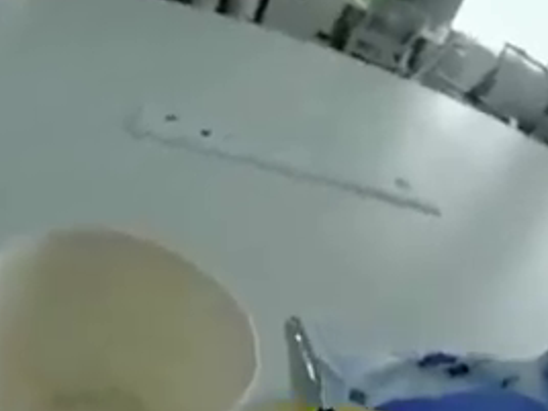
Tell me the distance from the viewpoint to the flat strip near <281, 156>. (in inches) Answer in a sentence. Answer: The flat strip near <281, 156> lies at roughly 14.9 inches from the camera.
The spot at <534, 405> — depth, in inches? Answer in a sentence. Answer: Looking through the camera, the spot at <534, 405> is about 7.1 inches away.
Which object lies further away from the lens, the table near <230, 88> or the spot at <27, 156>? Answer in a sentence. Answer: Of the table near <230, 88> and the spot at <27, 156>, the camera is farther from the table near <230, 88>.
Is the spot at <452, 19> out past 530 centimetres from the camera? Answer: No.
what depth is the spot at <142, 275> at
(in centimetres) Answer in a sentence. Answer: The depth of the spot at <142, 275> is 11.9 centimetres.
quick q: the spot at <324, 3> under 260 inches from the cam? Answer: Yes.
